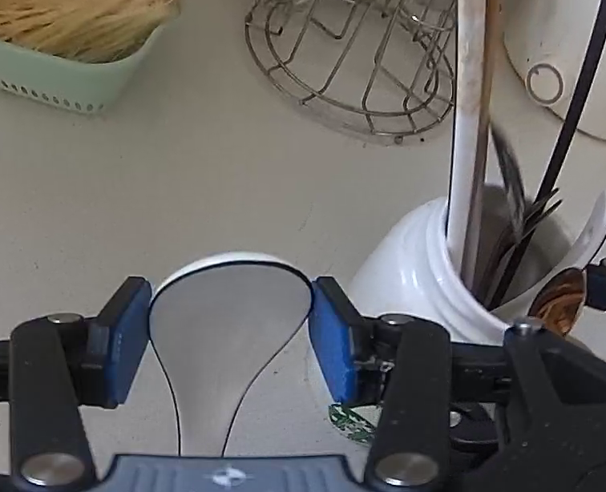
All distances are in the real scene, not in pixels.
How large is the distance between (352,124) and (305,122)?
0.109 ft

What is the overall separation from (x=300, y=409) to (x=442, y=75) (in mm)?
302

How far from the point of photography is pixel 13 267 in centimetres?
28.1

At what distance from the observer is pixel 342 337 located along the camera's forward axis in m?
0.12

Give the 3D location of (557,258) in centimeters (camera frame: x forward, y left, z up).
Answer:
(21.2, -9.6, -0.7)

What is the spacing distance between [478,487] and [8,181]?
1.015 ft

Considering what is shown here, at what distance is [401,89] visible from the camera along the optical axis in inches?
17.43

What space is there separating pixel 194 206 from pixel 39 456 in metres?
0.28

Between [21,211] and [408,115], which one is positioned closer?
[21,211]

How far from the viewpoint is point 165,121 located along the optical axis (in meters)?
0.36

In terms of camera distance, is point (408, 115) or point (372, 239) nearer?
point (372, 239)

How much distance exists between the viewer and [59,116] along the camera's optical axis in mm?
337

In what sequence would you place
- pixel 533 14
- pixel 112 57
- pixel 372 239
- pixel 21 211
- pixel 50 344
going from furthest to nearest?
1. pixel 533 14
2. pixel 372 239
3. pixel 112 57
4. pixel 21 211
5. pixel 50 344

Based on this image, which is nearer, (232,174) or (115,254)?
(115,254)

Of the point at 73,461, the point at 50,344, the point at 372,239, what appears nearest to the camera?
the point at 73,461

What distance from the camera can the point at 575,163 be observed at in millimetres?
465

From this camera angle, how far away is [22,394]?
7.6cm

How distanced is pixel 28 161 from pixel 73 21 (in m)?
0.09

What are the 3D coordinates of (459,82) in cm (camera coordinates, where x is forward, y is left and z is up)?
(17.2, -4.8, 4.8)

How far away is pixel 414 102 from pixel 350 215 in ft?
0.42

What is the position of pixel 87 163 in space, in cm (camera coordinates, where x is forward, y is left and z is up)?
(32.7, 12.3, 4.6)

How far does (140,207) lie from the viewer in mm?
324

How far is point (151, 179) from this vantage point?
0.34 meters
